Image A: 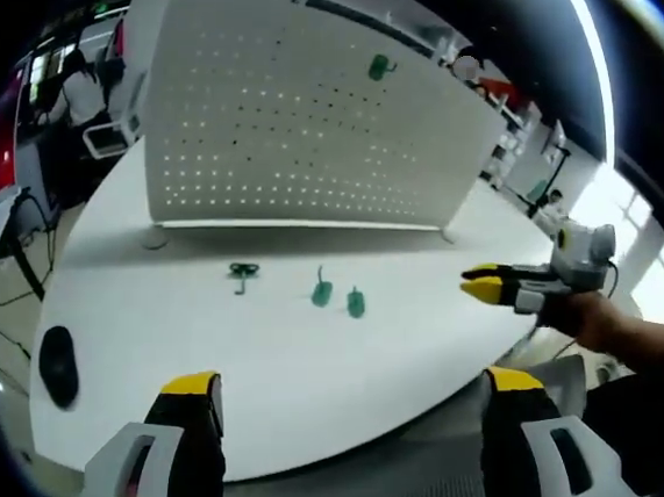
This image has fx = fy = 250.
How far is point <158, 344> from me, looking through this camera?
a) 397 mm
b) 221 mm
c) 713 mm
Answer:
b
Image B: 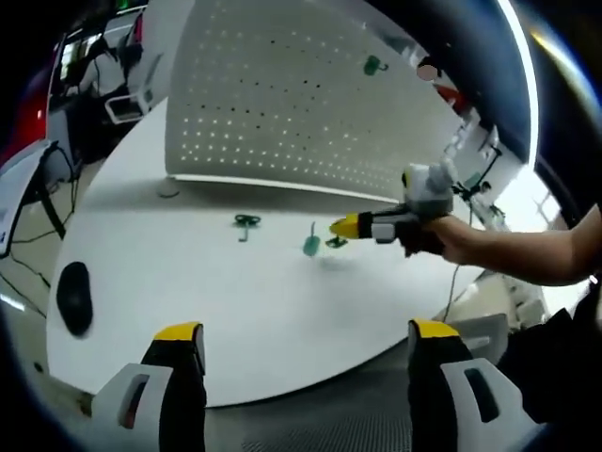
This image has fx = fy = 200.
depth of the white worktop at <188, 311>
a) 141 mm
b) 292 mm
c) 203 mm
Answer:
c
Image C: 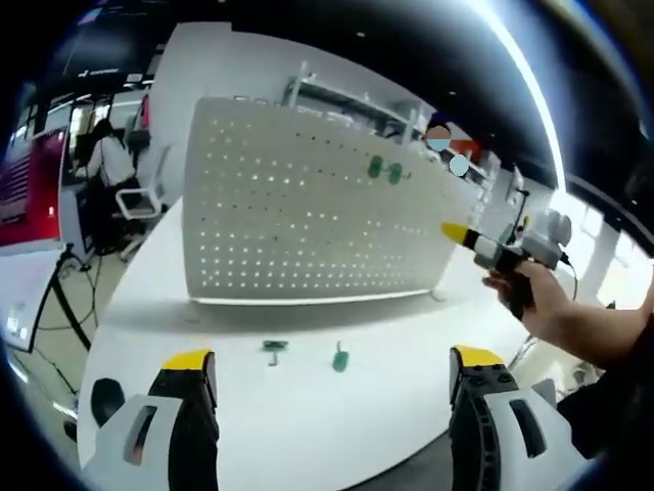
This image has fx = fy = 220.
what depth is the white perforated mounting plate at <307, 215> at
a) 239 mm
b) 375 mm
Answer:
b
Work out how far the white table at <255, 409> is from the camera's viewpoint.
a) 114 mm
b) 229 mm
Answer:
b
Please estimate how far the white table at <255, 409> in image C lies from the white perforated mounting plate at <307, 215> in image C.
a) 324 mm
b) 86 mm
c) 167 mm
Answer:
a
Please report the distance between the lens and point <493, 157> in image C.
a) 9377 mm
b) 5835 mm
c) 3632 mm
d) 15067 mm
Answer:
c
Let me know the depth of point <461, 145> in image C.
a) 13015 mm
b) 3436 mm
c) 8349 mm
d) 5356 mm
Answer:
b
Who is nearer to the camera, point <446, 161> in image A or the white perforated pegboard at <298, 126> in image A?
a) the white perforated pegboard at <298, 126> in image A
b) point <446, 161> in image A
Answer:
a
